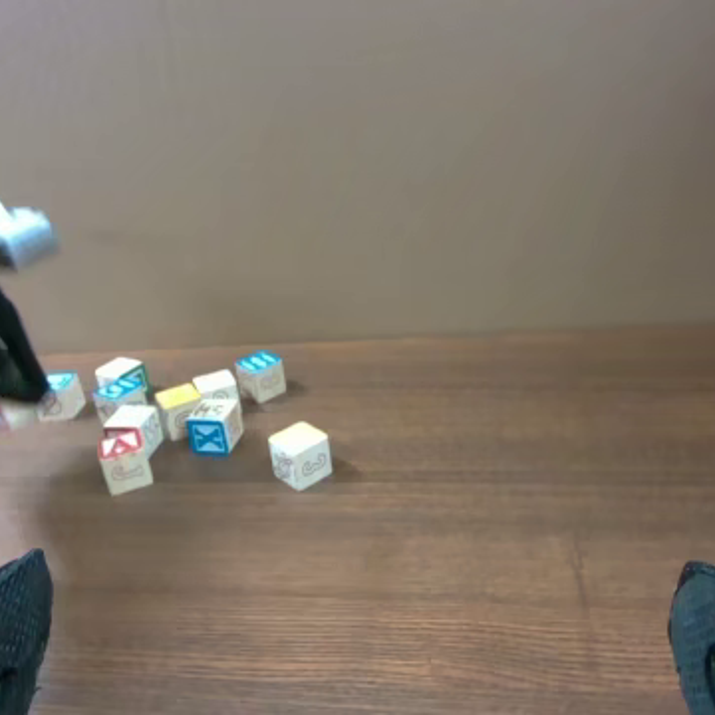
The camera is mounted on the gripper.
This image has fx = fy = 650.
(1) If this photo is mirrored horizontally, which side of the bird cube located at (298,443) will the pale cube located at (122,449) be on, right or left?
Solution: right
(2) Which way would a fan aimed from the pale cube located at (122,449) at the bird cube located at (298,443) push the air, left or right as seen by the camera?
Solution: right
